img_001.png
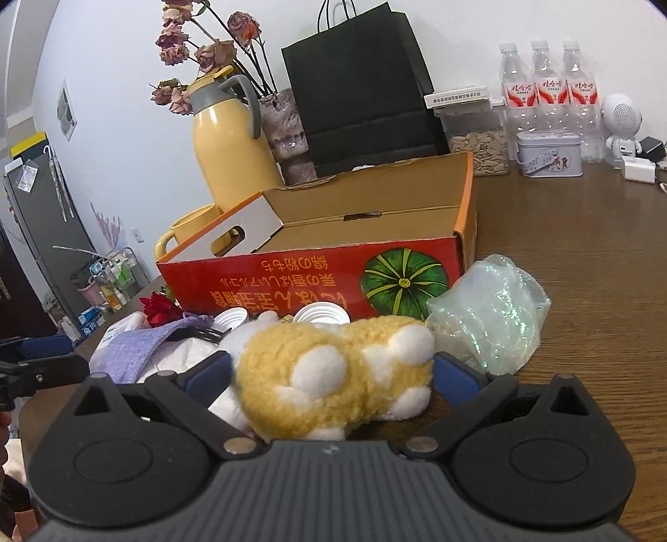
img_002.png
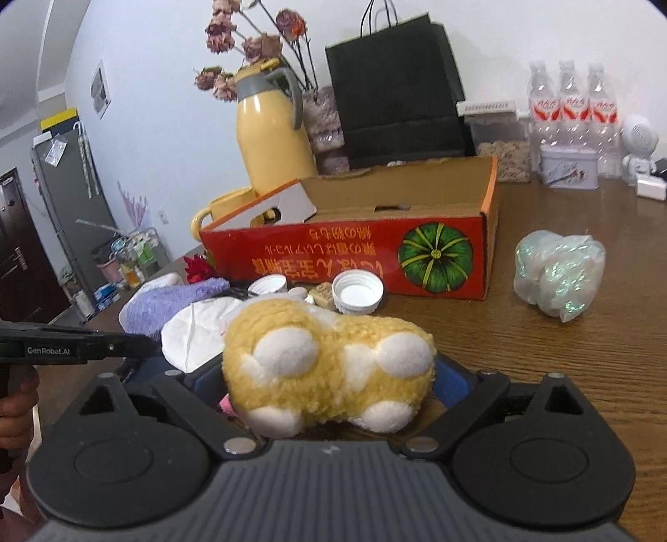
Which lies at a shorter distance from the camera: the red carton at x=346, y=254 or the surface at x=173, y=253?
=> the red carton at x=346, y=254
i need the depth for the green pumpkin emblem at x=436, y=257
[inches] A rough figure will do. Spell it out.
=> nine inches
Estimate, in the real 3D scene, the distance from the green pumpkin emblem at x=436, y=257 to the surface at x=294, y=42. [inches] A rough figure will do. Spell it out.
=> twenty inches
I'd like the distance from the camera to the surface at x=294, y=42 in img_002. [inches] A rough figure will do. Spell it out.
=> eighteen inches
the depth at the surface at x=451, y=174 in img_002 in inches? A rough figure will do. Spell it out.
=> fifteen inches
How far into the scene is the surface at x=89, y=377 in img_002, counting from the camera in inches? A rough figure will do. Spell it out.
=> ten inches
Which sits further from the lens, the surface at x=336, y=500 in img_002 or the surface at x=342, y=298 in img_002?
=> the surface at x=342, y=298 in img_002
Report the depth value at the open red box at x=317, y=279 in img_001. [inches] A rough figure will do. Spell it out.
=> nine inches
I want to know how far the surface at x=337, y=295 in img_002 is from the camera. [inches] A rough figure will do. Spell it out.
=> ten inches
